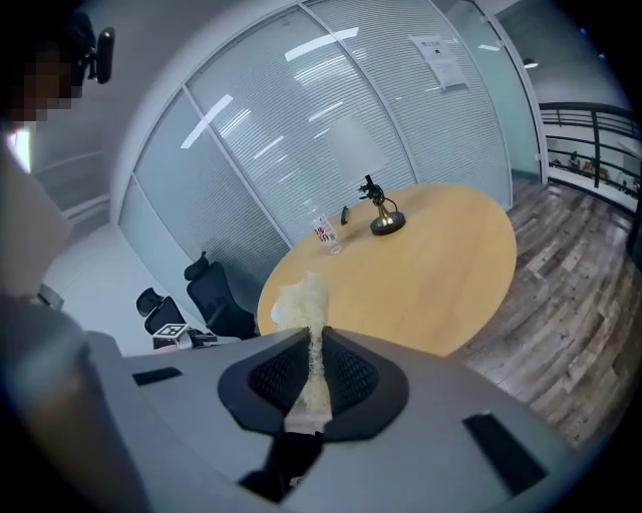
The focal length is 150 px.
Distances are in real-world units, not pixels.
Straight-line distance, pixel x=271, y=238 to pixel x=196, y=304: 98.5 centimeters.
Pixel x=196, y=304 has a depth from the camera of 117.3 centimeters.
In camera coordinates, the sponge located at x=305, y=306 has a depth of 10.7 centimeters.
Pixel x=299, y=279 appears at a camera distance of 59.0 centimeters.
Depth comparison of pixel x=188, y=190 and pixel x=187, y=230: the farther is pixel x=187, y=230.
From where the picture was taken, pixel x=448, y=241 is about 31.2 centimeters away.
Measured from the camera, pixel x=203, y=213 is 113.9 centimeters away.
